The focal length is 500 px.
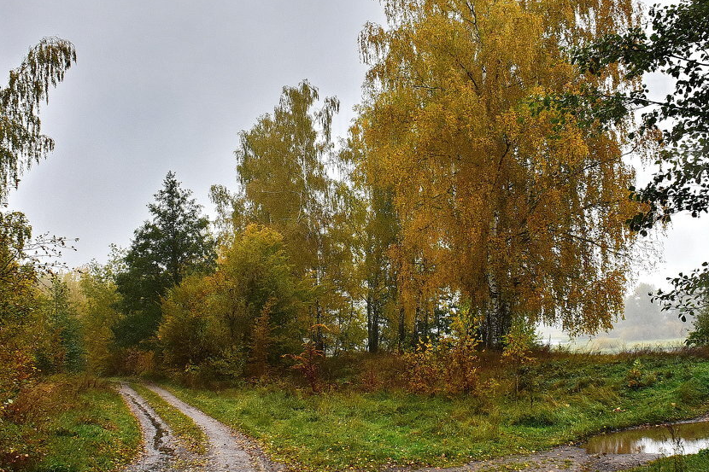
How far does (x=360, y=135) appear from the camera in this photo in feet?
74.2

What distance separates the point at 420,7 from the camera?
19.3 meters

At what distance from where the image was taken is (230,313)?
24257mm

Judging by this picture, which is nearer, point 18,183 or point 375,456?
point 375,456

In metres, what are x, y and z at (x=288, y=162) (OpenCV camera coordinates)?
(-3.85, -4.28, 29.61)

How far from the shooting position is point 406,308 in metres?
18.5

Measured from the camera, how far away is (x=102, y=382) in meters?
26.8

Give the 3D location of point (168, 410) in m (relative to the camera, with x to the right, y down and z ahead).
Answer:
(-6.90, 6.53, 18.55)

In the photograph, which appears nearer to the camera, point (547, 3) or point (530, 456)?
point (530, 456)

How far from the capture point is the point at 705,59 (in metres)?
5.59

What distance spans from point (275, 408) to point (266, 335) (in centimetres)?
718

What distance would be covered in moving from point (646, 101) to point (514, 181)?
11.2m

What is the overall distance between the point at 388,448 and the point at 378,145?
1102 cm

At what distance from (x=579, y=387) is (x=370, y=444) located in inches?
307

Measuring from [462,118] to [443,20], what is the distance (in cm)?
340

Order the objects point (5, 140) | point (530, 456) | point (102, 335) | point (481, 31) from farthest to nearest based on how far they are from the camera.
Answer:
point (102, 335) > point (481, 31) > point (5, 140) > point (530, 456)

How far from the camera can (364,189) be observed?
90.7ft

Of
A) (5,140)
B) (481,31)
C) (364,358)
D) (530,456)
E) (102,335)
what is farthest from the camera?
(102,335)

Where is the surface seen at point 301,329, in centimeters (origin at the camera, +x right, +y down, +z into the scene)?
(-260, 459, 2458)

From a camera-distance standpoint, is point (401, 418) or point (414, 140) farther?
point (414, 140)

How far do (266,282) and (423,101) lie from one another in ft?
36.8

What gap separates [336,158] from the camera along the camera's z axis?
2997 cm

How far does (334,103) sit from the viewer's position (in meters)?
31.3
